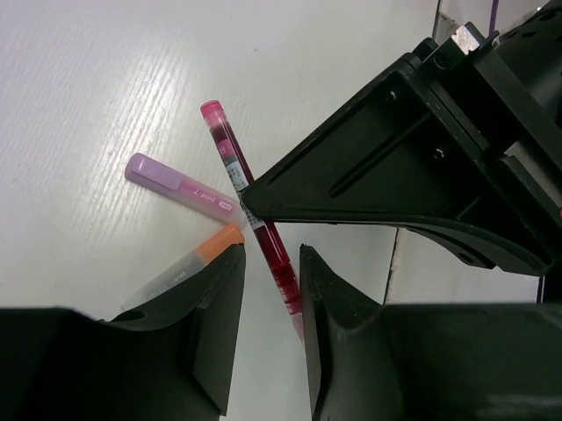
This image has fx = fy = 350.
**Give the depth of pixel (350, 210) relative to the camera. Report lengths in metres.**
0.139 m from the camera.

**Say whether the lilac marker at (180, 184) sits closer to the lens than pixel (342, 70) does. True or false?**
True

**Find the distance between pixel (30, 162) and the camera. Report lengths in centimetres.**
It's roughly 26.6 cm from the lens.

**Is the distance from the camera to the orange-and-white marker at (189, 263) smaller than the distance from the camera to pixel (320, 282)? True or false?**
False

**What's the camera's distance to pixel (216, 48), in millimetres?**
I'd estimate 344 mm.

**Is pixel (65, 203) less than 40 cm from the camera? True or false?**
True

